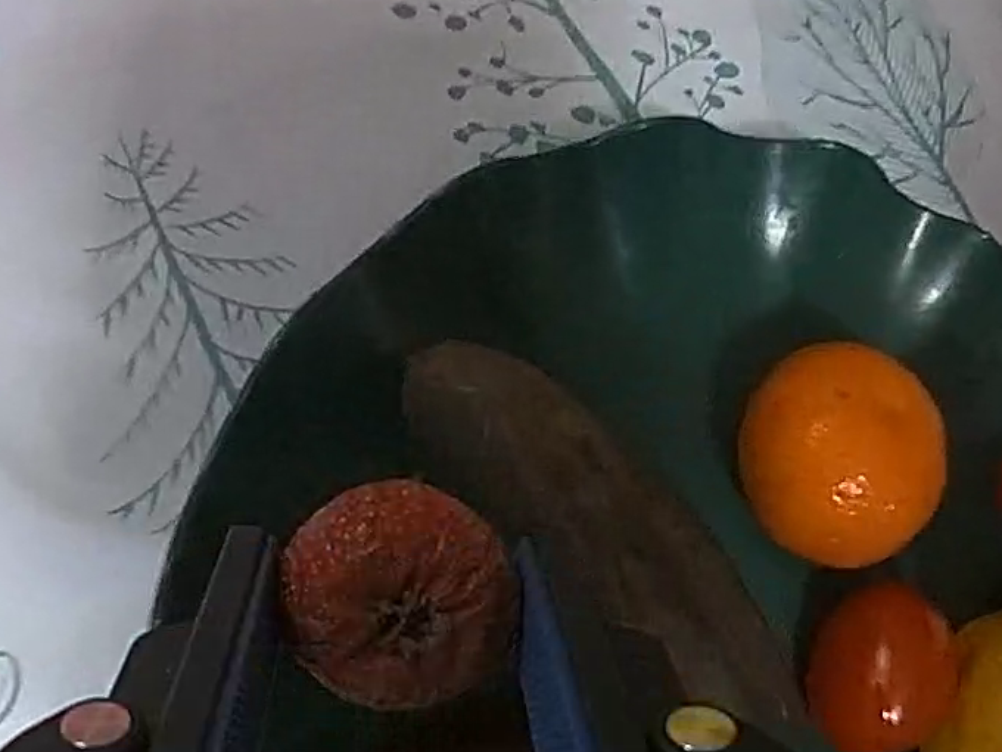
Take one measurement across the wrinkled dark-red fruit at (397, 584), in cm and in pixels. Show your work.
Real span: about 3.0 cm
Endpoints: (386, 480), (412, 711)
Apparent span = sqrt((412 - 386)^2 + (711 - 480)^2) = 232 px
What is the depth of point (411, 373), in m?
0.16
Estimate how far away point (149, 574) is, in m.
0.17
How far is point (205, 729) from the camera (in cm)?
8.2
